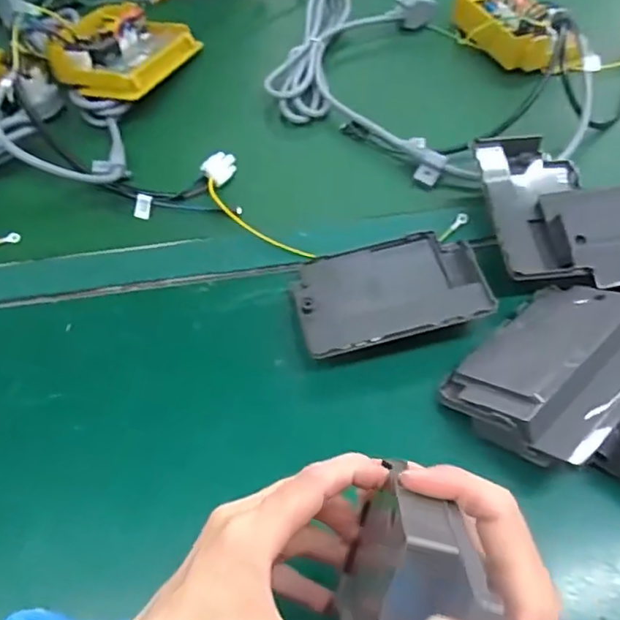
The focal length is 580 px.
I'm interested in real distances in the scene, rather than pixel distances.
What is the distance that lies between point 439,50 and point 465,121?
8.0 cm

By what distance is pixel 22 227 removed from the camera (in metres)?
0.50

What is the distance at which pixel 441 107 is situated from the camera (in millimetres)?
645

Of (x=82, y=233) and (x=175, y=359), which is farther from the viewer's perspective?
(x=82, y=233)

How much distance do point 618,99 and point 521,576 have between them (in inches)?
20.76

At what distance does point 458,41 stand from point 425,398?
1.398ft

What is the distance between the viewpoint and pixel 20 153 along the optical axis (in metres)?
0.47

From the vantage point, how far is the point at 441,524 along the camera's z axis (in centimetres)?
22.8

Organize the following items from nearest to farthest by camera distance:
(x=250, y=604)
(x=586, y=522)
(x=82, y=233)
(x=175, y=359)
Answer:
(x=250, y=604) → (x=586, y=522) → (x=175, y=359) → (x=82, y=233)

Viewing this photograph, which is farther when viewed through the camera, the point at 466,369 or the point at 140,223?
the point at 140,223

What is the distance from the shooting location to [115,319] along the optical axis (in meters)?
0.44

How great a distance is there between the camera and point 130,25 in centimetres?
61.3

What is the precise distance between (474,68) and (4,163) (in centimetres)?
47.9

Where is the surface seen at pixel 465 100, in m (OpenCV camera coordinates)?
(0.169, -0.228, 0.638)

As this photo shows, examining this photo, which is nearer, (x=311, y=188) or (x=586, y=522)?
(x=586, y=522)

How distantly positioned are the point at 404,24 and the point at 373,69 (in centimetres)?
7.2

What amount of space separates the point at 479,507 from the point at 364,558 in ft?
0.28

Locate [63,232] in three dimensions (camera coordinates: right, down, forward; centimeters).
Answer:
(-20.9, -6.6, 49.5)

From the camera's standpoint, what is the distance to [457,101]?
2.102ft

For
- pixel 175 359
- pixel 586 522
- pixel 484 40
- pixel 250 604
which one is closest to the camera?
pixel 250 604

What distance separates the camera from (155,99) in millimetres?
609

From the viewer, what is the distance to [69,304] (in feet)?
1.44

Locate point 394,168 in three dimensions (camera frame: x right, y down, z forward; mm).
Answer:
(74, -124, 515)
